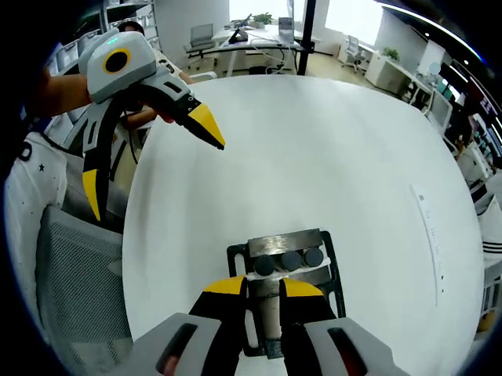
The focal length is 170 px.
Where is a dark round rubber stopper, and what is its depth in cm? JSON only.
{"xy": [263, 262], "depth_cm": 14.2}
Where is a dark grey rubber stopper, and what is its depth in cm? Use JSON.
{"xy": [290, 258], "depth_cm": 14.2}
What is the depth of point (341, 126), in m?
0.32
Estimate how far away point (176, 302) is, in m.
0.17
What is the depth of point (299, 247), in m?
0.17
